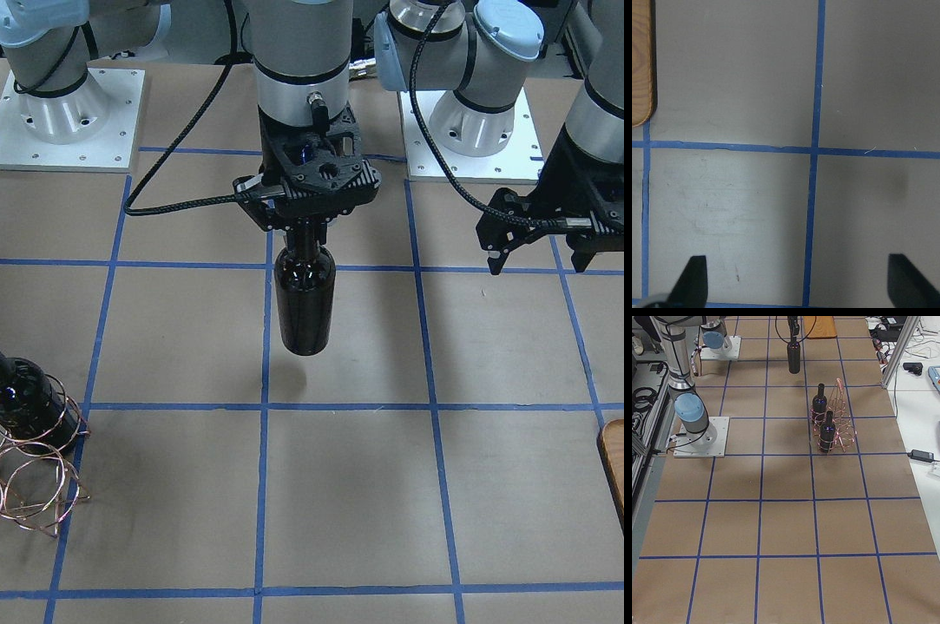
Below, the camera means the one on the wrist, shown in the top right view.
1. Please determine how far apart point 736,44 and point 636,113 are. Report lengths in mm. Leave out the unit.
172
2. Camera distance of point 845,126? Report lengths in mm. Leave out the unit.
427
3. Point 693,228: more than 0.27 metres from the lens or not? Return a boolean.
True
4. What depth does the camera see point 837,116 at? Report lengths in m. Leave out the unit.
0.426
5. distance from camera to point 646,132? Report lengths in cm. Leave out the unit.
41.7
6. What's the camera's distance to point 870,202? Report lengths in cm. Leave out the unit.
43.7
